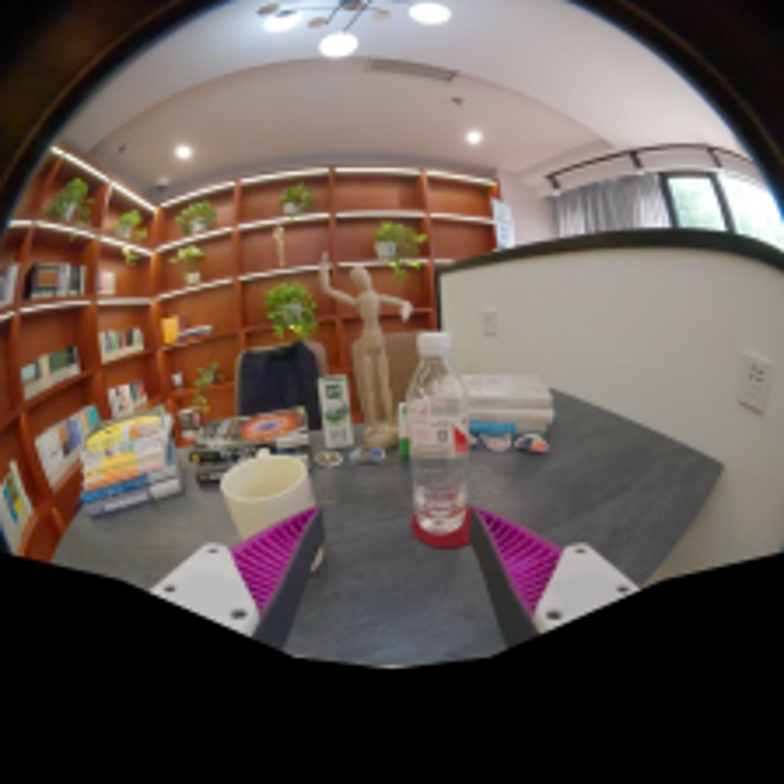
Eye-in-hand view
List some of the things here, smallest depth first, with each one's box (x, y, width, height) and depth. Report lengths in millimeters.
- clear plastic bottle: [406, 332, 63, 204]; 282 mm
- white mug: [220, 455, 95, 84]; 303 mm
- red coaster: [413, 508, 59, 42]; 313 mm
- wooden mannequin figure: [318, 256, 95, 192]; 510 mm
- green and white box: [318, 374, 36, 74]; 534 mm
- book: [196, 406, 112, 42]; 554 mm
- chair: [234, 340, 95, 90]; 1078 mm
- chair: [350, 332, 70, 88]; 1189 mm
- green potted plant: [175, 200, 42, 34]; 1783 mm
- green potted plant: [168, 245, 35, 39]; 1929 mm
- green potted plant: [280, 182, 35, 32]; 1984 mm
- green potted plant: [266, 284, 52, 56]; 2134 mm
- green potted plant: [374, 220, 53, 60]; 2231 mm
- green potted plant: [192, 360, 32, 53]; 2246 mm

